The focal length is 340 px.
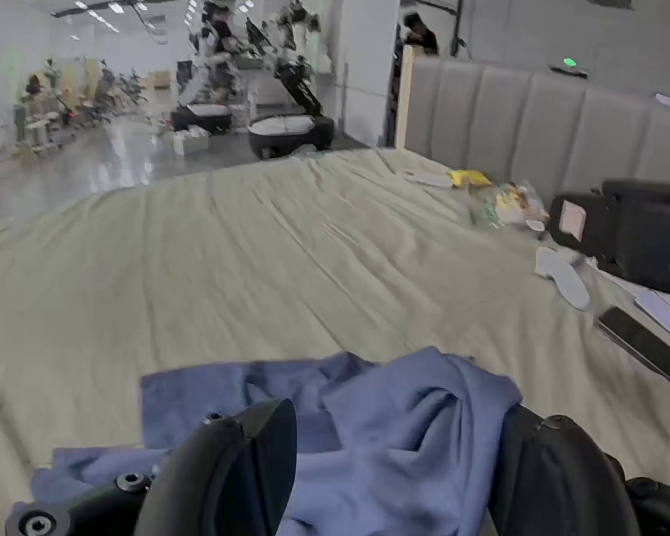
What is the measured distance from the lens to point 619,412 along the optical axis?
0.859 feet

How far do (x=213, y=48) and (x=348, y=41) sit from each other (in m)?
1.502

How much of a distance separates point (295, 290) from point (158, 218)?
1.246ft

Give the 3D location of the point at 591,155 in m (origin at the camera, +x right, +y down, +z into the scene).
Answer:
(0.580, -0.259, 0.597)

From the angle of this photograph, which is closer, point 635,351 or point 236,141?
point 635,351

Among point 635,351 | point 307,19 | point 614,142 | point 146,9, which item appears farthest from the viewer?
point 146,9

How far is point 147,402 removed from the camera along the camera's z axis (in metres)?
0.290

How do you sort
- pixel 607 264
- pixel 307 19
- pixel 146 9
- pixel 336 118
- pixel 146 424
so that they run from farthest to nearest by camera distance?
pixel 146 9
pixel 336 118
pixel 307 19
pixel 146 424
pixel 607 264

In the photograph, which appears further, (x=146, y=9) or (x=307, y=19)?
(x=146, y=9)

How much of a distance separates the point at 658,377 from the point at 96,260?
0.869 meters

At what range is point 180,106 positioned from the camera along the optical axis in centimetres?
339.2

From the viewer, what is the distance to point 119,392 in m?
0.295

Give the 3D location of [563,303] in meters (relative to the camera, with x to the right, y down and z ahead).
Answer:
(0.344, 0.058, 0.435)

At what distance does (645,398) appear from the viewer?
0.882 feet

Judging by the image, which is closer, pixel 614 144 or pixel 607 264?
pixel 607 264

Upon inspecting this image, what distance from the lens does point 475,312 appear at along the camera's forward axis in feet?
1.379

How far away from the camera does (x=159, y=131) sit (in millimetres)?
4045

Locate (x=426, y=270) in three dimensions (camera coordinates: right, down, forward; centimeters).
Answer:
(13.9, 0.5, 50.5)

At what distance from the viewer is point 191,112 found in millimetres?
3324

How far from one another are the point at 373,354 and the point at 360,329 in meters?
0.042

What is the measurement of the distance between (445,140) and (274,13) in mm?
2174

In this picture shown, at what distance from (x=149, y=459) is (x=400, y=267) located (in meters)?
0.413

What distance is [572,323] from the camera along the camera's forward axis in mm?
397
